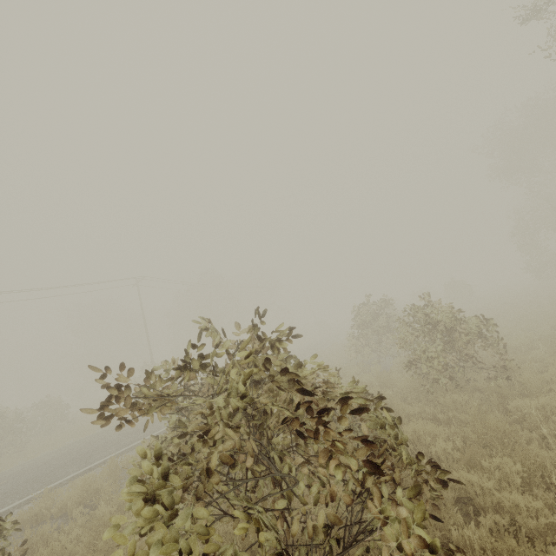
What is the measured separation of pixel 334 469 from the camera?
2373 mm

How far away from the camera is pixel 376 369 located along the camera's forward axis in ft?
40.4

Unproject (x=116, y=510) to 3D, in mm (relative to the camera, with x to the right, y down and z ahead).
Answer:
(-4046, 5835, 6980)

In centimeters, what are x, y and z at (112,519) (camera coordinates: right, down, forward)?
(-139, 203, 234)

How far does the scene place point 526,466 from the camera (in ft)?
14.0

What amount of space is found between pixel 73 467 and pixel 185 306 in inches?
1341

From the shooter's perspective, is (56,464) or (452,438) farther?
(56,464)

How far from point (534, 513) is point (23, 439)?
29757 mm

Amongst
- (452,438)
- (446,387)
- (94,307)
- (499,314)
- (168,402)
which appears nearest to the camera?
(168,402)

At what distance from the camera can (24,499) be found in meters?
8.95

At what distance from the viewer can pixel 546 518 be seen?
362 centimetres

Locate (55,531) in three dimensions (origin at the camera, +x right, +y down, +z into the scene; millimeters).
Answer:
(-5072, 5765, 6328)

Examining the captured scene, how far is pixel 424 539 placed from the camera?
7.41 ft

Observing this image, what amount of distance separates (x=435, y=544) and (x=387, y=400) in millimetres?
7087

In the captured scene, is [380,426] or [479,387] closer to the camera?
[380,426]

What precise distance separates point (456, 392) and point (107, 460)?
12.7 m

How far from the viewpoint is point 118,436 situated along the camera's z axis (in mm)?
13688

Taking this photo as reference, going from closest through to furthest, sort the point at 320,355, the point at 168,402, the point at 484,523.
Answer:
1. the point at 168,402
2. the point at 484,523
3. the point at 320,355

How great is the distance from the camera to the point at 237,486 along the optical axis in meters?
2.78

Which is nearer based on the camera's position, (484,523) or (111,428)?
(484,523)
